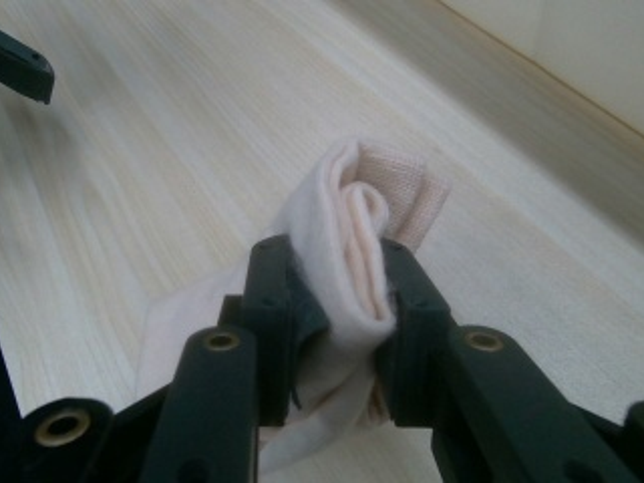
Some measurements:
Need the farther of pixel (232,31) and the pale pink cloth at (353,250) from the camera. It would be pixel (232,31).
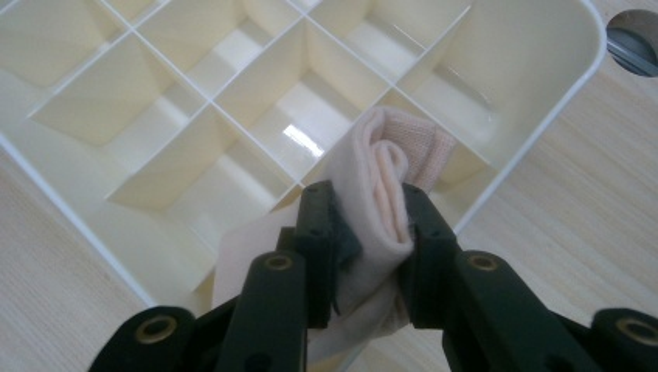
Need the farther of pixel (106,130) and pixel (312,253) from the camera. It would be pixel (106,130).
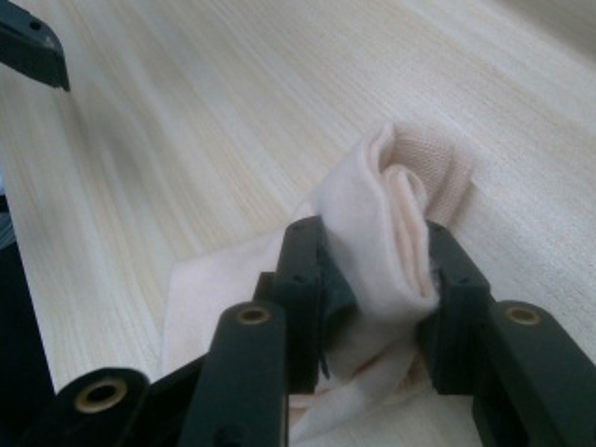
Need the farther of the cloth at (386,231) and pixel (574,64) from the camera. It would be pixel (574,64).
